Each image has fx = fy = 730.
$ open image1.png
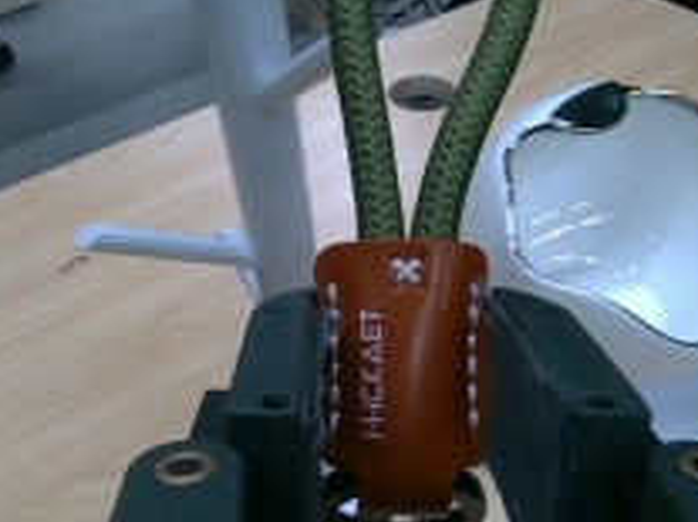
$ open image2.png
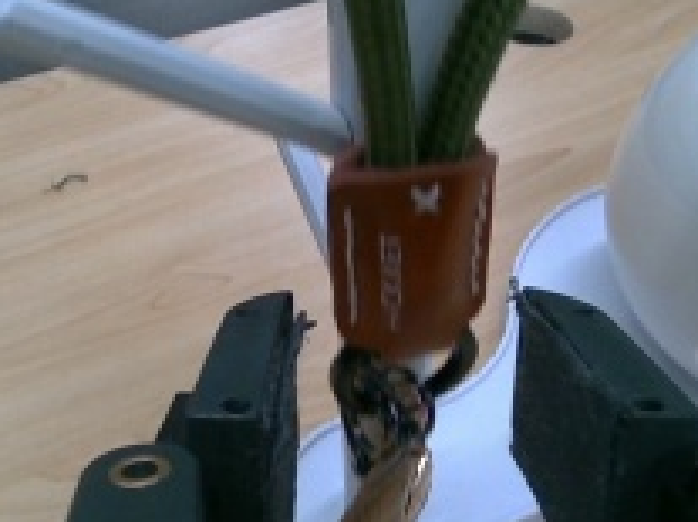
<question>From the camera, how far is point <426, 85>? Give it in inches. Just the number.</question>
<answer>3.8</answer>
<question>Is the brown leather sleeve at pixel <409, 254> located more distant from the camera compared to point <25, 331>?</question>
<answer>No.</answer>
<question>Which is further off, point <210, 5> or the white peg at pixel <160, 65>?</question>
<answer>point <210, 5></answer>
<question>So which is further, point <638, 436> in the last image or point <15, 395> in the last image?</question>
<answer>point <15, 395> in the last image</answer>
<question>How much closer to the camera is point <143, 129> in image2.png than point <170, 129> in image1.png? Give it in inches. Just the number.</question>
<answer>6.5</answer>
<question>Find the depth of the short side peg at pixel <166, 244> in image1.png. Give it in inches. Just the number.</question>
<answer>7.7</answer>
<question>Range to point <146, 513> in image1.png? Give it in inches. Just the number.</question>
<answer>2.5</answer>
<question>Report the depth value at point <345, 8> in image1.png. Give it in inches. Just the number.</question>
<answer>4.3</answer>
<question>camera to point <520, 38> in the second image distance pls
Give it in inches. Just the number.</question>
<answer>16.9</answer>
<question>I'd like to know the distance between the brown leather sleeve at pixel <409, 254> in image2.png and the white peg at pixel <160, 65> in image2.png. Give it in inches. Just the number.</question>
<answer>1.7</answer>
